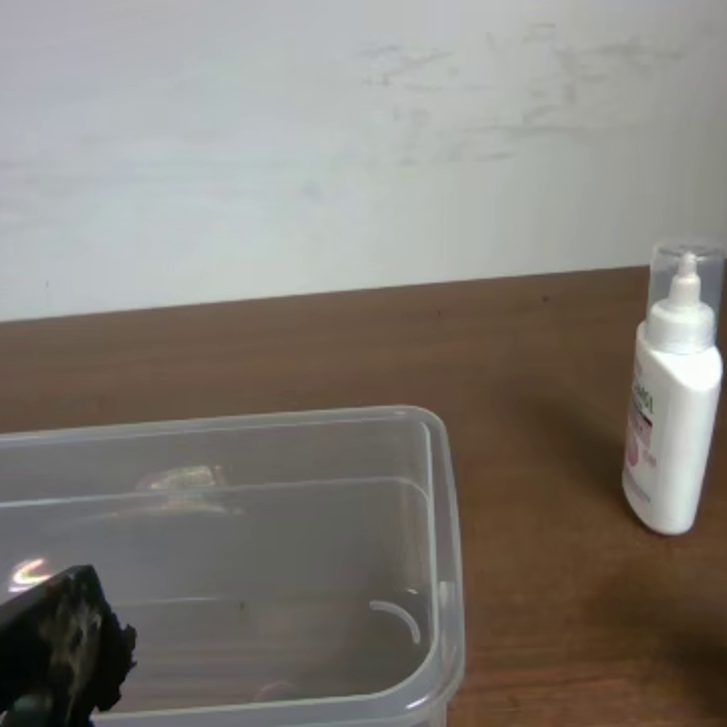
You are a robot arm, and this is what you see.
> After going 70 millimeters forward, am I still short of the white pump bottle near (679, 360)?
yes
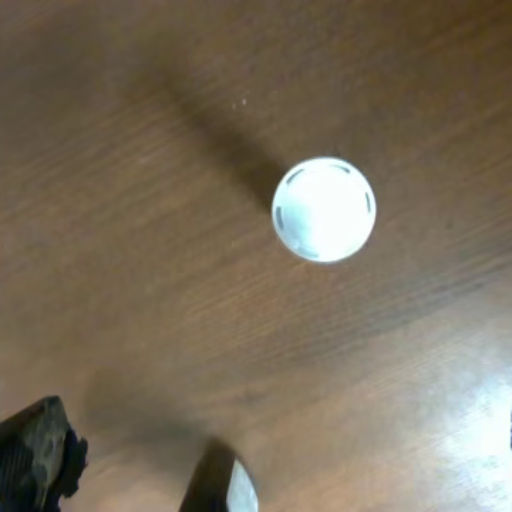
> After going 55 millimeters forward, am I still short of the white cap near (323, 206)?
yes
